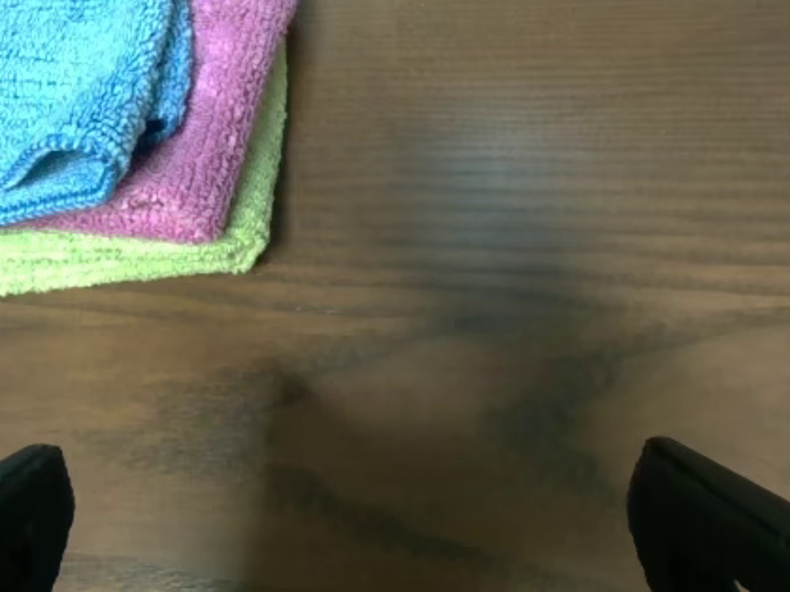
Relative to the gripper, where exactly is the purple cloth near (168,206): left/right, above/below, ahead/behind?
Left: 0.047 meters, up: 0.009 meters, forward: 0.088 meters.

